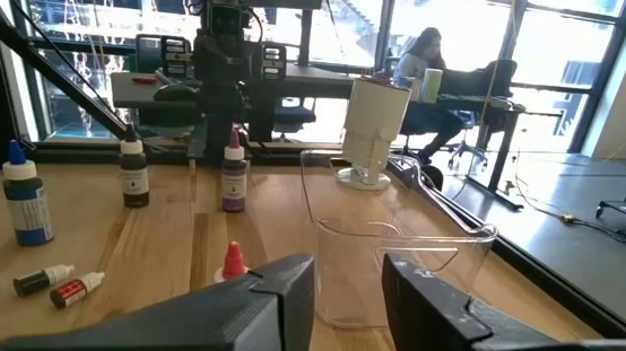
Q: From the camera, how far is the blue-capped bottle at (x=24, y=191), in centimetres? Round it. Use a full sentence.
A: The blue-capped bottle at (x=24, y=191) appears at a camera distance of 39 centimetres.
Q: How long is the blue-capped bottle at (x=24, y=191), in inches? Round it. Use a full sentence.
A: Measured along its longest side, the blue-capped bottle at (x=24, y=191) is about 5 inches.
